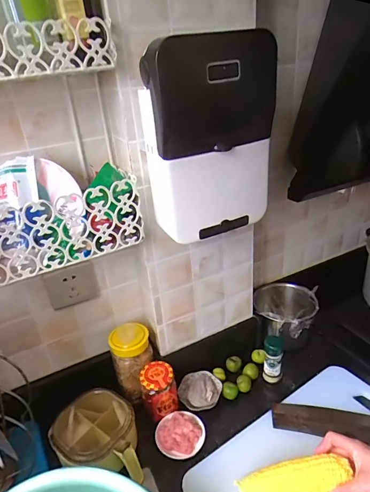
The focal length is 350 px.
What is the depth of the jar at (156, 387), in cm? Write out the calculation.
Opposite edges: (153, 361), (163, 417)
Real size ~ 11.8 cm
Apparent size = sqrt((163 - 153)**2 + (417 - 361)**2) = 57 px
Depth = focal length * real size / apparent size = 350 * 11.8 / 57 = 72.5 cm
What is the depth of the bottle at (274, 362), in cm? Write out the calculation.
Opposite edges: (274, 335), (271, 384)
Real size ~ 10.8 cm
Apparent size = sqrt((274 - 271)**2 + (384 - 335)**2) = 49 px
Depth = focal length * real size / apparent size = 350 * 10.8 / 49 = 77.1 cm
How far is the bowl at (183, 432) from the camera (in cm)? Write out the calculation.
Opposite edges: (154, 435), (205, 435)
Real size ~ 9.9 cm
Apparent size = 205 - 154 = 51 px
Depth = focal length * real size / apparent size = 350 * 9.9 / 51 = 67.9 cm
